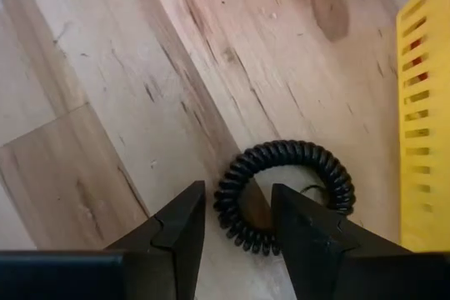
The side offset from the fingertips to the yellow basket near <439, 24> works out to 7 centimeters right.
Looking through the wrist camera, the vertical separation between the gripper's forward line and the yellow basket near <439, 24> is 7 centimeters up.
